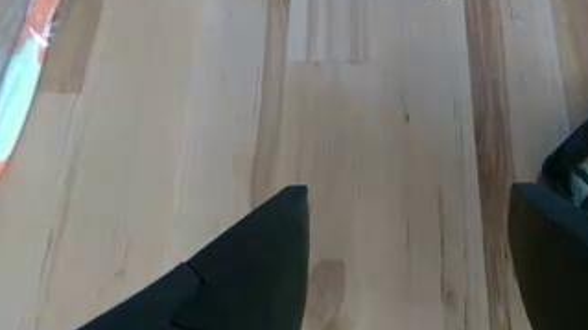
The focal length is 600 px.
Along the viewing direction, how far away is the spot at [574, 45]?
Around 27.1 centimetres.
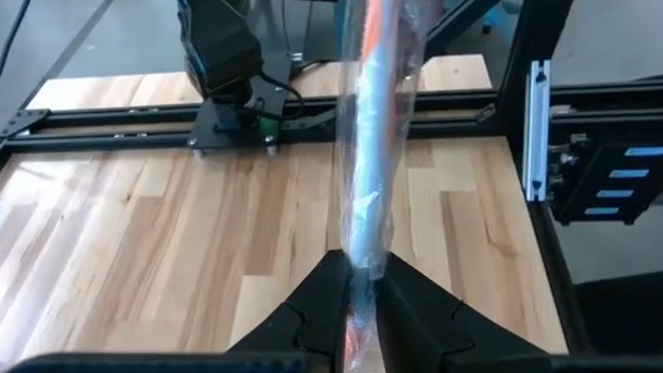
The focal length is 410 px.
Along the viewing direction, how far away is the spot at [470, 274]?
Around 41.9 centimetres.
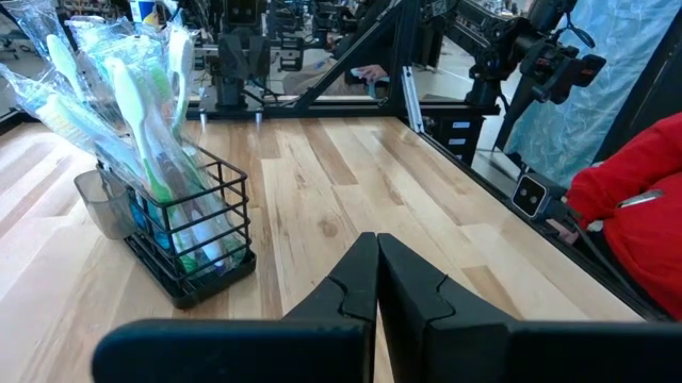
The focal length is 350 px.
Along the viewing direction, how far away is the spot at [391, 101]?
Around 78.0 centimetres.
